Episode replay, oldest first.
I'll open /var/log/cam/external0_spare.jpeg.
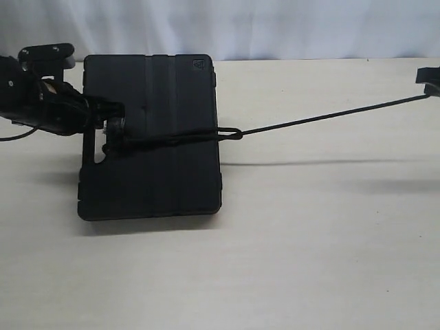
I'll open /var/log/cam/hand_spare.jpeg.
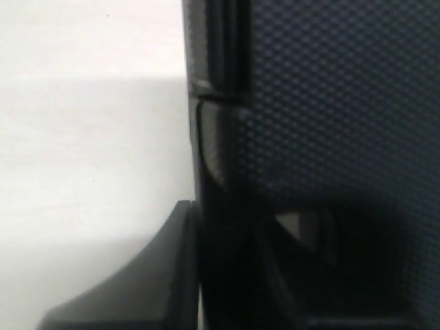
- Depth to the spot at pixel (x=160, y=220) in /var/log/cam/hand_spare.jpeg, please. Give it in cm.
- 20.4 centimeters.
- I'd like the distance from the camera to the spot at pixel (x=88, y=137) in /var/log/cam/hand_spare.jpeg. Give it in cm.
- 20.9 centimeters.
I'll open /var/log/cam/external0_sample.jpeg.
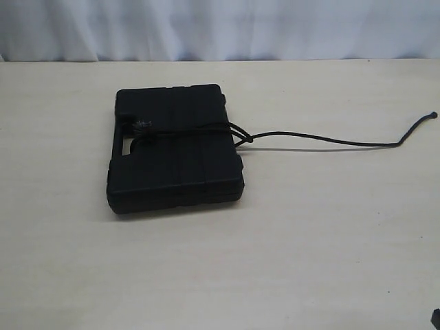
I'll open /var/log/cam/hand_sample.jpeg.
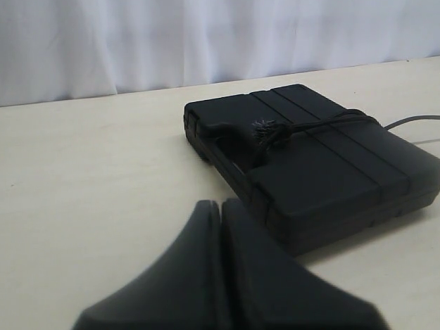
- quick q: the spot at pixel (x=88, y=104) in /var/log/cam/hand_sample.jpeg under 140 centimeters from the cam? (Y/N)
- Y.
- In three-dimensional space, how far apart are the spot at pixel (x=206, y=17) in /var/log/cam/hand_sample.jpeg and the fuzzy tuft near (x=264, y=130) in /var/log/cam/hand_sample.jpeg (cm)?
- 31.4 centimeters.
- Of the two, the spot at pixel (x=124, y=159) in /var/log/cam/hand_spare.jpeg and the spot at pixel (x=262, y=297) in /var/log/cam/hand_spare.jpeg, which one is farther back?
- The spot at pixel (x=124, y=159) in /var/log/cam/hand_spare.jpeg.
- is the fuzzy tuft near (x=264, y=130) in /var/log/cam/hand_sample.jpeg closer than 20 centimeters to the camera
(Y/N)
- N.
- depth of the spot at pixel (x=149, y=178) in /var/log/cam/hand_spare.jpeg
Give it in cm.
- 20.9 centimeters.
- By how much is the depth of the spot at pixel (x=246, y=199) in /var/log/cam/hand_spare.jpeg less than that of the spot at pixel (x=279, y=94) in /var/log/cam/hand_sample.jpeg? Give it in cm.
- 42.8 centimeters.
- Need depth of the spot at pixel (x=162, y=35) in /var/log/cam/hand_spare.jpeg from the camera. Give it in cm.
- 23.4 centimeters.
